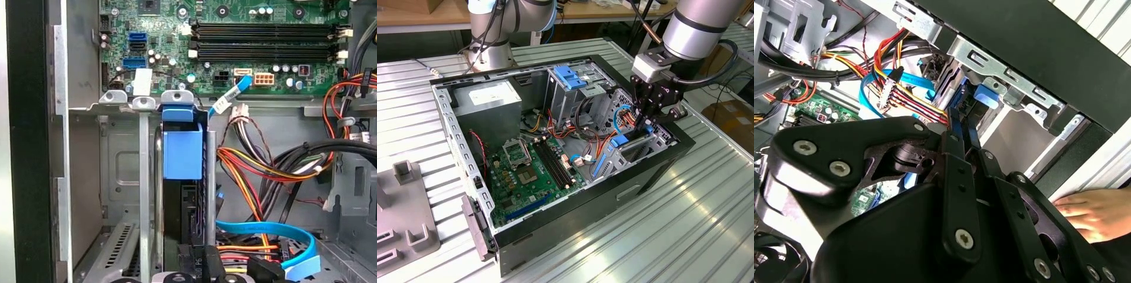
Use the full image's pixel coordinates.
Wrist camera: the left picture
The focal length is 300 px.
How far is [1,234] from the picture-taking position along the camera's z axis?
0.325m

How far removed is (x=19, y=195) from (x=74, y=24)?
0.147 meters

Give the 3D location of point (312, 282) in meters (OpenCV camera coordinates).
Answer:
(0.097, 0.110, 0.236)

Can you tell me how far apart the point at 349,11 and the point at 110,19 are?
23.9cm

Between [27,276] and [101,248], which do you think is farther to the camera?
[101,248]

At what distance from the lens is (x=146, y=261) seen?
17.1cm

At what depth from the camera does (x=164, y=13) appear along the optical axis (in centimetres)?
29.6

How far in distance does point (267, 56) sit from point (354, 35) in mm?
96

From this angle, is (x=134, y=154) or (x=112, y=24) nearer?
(x=112, y=24)

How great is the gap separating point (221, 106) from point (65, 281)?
172 millimetres

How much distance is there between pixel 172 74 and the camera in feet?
0.979

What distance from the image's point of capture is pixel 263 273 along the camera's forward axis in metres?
0.123

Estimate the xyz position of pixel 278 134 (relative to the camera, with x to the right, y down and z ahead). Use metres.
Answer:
(0.095, -0.007, 0.319)

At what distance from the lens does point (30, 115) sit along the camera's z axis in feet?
0.474

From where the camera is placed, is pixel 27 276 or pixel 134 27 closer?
pixel 27 276

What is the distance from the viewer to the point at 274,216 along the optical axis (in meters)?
0.323

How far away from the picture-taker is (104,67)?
29.5 cm
